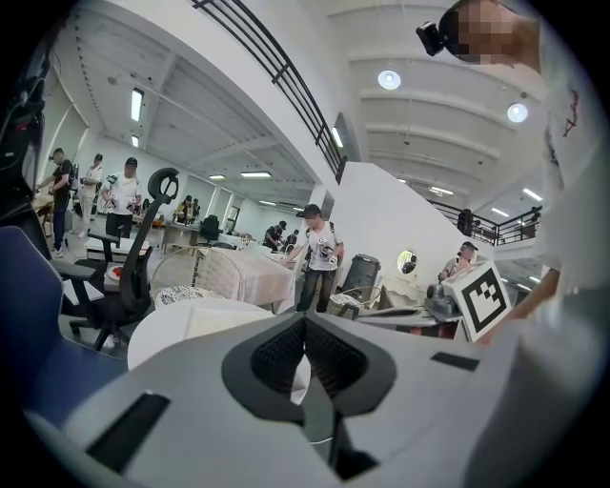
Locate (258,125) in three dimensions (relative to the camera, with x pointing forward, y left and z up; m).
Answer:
(2.023, 0.787, 2.046)

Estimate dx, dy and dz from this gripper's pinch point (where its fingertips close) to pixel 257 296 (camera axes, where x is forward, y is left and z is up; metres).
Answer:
(0.962, 0.375, -0.374)

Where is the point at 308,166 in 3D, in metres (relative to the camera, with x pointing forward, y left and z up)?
(2.545, -0.078, 1.463)

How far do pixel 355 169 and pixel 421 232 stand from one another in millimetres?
2538

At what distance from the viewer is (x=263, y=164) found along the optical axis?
3227 millimetres

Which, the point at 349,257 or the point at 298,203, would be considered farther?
the point at 298,203

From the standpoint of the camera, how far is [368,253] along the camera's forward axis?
11.013 ft

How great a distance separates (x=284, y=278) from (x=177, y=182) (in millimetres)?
1091

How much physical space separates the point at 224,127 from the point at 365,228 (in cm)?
389.0

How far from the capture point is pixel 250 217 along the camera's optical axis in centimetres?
579.2

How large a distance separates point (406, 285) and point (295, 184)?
12.981 ft

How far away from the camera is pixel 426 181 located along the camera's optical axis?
550.1 centimetres

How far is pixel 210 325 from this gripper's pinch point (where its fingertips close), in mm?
331

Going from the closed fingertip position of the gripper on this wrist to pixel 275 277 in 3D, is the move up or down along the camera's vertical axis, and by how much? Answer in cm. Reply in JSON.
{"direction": "down", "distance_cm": 24.4}

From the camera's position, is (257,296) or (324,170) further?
(324,170)

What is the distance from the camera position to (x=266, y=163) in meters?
3.431

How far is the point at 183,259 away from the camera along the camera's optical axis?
275.3 cm

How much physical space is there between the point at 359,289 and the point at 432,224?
8.181 feet

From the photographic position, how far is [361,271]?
279.6 centimetres

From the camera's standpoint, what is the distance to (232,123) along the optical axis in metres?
2.027

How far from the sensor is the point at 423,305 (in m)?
0.168

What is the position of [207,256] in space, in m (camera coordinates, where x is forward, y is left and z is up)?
(1.216, 0.921, -0.131)

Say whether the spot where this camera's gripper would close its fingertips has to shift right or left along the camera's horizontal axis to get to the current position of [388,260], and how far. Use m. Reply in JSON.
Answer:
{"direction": "right", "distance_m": 2.018}

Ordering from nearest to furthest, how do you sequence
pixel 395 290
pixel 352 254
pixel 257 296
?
pixel 257 296, pixel 395 290, pixel 352 254

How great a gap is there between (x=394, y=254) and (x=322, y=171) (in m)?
2.587

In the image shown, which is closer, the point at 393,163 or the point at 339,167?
the point at 339,167

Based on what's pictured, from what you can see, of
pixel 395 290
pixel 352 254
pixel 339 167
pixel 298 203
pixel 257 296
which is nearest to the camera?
pixel 257 296
